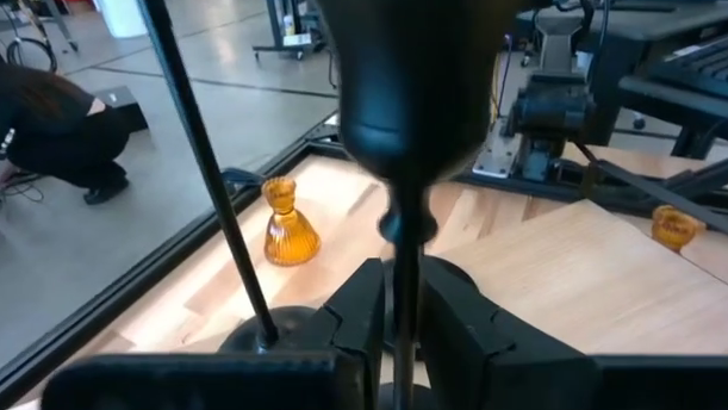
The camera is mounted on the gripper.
closest to cam between the spot at (x=487, y=61) and the spot at (x=36, y=238)?
The spot at (x=487, y=61).
How far does the camera sit from the spot at (x=300, y=345)?
Somewhere near 2.4 inches.
How far is the black candle holder at (x=417, y=85) from me, looking through this camera?
Close to 2.6 inches.
